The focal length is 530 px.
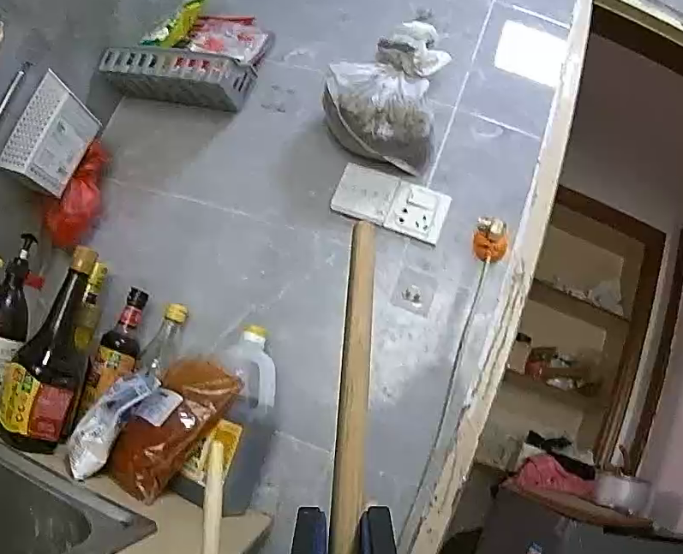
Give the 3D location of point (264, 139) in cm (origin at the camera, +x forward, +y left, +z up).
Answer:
(85.4, 12.6, 23.2)

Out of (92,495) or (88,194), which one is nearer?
(92,495)

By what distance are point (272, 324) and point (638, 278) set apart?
1.843m

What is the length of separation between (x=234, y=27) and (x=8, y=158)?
439 millimetres

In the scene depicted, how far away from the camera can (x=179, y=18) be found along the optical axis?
0.820 meters

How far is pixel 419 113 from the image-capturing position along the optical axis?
29.97 inches

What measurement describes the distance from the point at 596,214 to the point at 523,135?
57.63 inches

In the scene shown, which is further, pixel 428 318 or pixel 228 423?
pixel 428 318

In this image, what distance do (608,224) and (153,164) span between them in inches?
74.53

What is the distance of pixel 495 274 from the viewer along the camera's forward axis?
2.565ft

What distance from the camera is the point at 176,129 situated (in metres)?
0.874

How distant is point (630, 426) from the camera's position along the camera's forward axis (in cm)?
178.8

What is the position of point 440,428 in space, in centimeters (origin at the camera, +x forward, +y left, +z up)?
(72.9, -14.5, -21.6)

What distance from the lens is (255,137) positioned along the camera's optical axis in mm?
857

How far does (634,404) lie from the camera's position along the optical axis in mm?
1815

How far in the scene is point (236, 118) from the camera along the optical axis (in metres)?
0.869

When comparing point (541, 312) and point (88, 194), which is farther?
point (541, 312)

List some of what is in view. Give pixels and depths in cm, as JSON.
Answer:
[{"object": "long wooden stick", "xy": [350, 410], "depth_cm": 13.4}]
